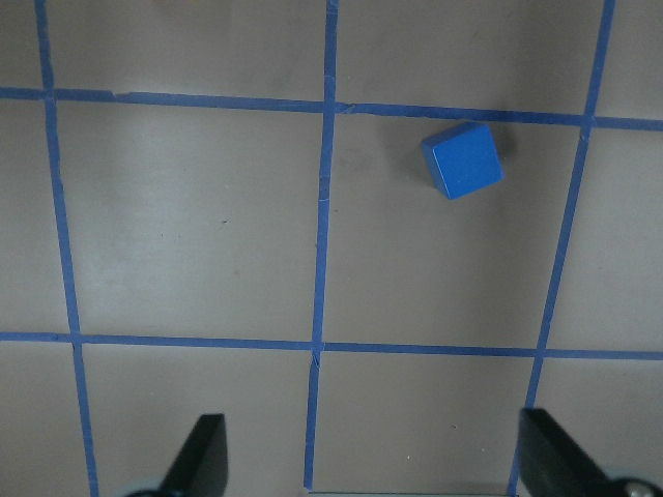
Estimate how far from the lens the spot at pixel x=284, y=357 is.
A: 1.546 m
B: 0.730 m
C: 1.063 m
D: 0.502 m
D: 0.502 m
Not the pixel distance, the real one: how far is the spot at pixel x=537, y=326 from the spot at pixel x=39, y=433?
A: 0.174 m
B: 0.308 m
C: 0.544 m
C: 0.544 m
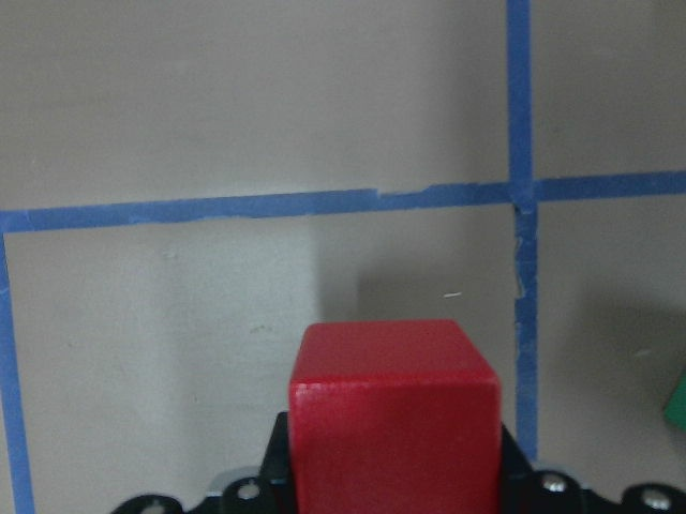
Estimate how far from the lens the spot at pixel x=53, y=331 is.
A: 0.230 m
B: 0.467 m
A: 0.230 m
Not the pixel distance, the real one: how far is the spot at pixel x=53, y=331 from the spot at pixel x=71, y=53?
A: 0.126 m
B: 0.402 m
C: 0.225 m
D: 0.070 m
A: 0.126 m
